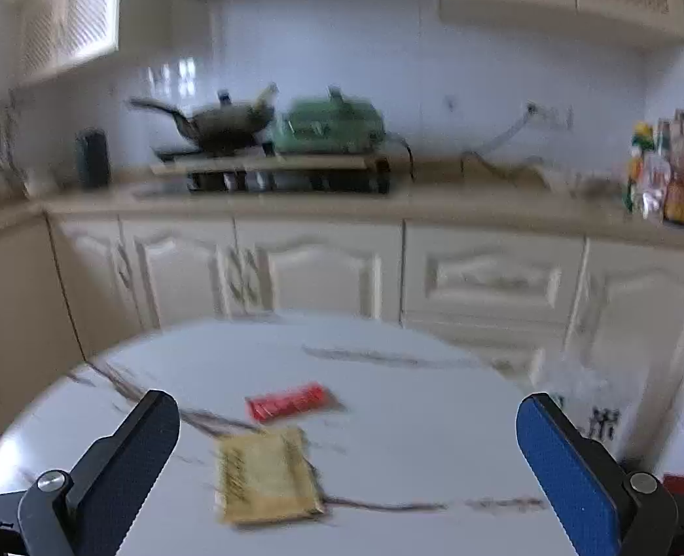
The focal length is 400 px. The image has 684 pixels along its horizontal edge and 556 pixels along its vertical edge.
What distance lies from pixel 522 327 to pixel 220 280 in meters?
0.764

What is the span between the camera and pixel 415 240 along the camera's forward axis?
2.839 ft

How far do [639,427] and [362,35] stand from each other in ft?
5.004

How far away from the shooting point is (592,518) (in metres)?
0.064

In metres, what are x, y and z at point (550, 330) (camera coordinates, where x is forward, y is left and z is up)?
(0.859, -0.490, -0.123)

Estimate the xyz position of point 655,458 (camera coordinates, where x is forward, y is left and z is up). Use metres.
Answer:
(0.845, -0.929, -0.535)

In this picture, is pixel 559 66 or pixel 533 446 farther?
pixel 559 66

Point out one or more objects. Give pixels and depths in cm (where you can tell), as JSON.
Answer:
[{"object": "wok", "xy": [219, 120], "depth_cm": 105.4}, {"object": "yellow-gold packet", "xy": [268, 474], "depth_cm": 30.5}, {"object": "clear plastic bag", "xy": [592, 395]}, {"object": "green pot", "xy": [330, 126], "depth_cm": 90.8}, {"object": "red wrapper", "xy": [292, 399], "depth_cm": 40.0}]

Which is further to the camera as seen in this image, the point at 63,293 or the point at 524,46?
the point at 63,293

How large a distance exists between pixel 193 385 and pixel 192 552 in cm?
21.9

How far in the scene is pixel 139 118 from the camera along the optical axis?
5.023 feet

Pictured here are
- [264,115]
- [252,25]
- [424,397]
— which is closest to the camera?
[424,397]

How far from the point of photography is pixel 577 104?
1.113 metres

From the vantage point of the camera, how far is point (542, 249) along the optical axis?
79.7cm

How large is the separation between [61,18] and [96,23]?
27.8 cm

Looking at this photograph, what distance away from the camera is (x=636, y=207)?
83.2 cm

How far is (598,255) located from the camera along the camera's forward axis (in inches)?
30.09

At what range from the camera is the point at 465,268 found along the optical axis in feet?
2.820
